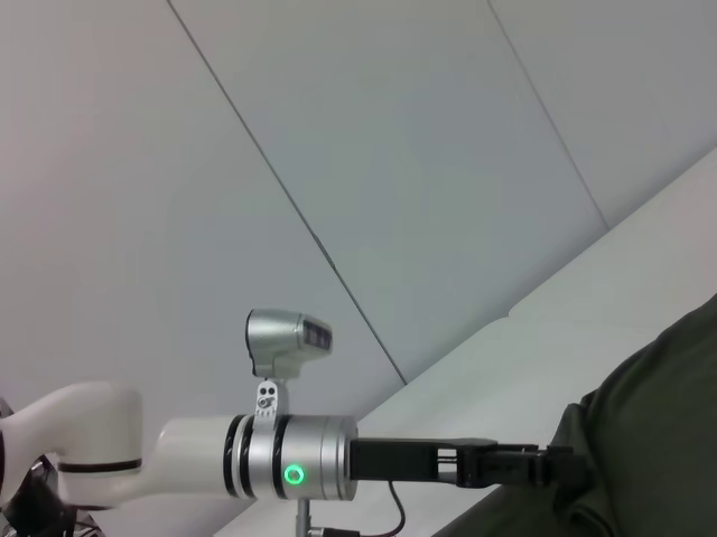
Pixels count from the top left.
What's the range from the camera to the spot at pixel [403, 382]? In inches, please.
35.4 inches.
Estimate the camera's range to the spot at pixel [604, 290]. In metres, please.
0.793 metres.
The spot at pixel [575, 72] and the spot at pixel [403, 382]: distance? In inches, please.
20.0 inches.
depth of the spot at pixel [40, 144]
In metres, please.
0.730 metres.
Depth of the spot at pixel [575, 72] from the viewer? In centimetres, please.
98.1 centimetres.
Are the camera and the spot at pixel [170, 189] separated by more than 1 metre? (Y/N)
N.
